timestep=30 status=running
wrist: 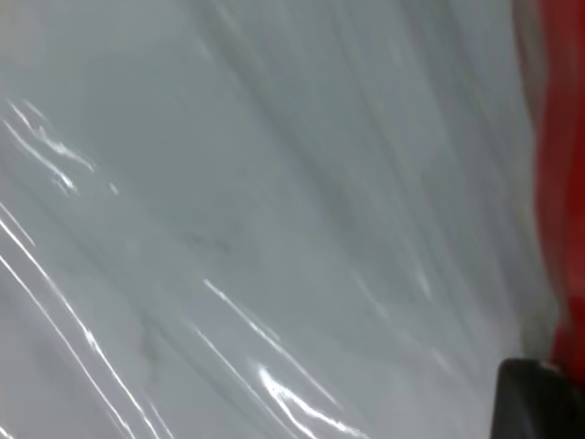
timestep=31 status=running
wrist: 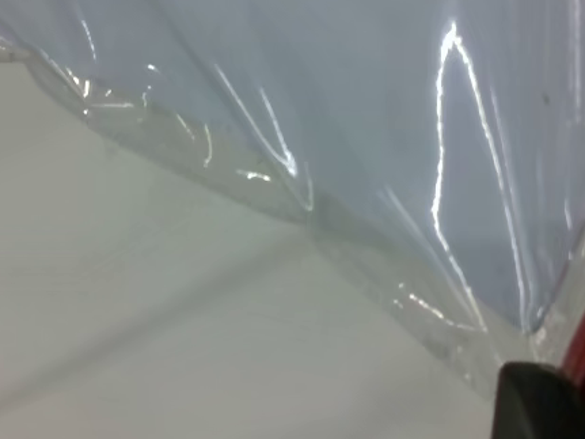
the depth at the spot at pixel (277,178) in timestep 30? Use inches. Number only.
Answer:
8.8
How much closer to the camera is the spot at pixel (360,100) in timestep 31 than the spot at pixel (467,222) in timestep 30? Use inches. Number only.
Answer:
1.4
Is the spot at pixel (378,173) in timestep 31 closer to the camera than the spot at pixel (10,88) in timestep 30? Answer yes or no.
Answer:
yes
